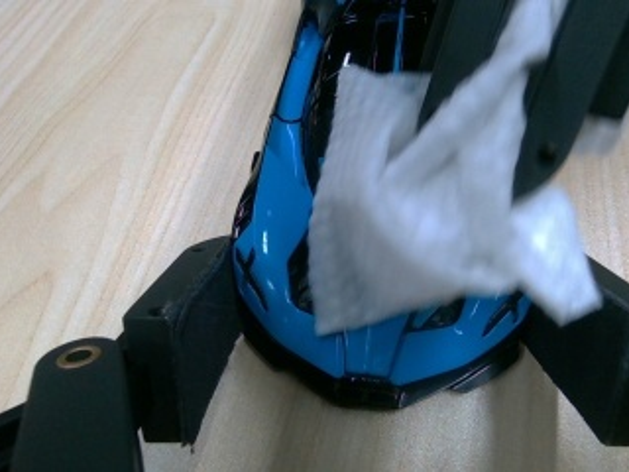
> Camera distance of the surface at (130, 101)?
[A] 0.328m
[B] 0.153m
B
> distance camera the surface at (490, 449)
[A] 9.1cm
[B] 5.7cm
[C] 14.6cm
A
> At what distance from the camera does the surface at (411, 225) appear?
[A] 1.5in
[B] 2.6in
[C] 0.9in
B
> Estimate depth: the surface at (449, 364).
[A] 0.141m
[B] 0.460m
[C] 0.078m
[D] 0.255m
C
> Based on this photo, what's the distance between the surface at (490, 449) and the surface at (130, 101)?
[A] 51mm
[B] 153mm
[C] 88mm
B
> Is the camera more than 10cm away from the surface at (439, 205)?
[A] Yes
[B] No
B
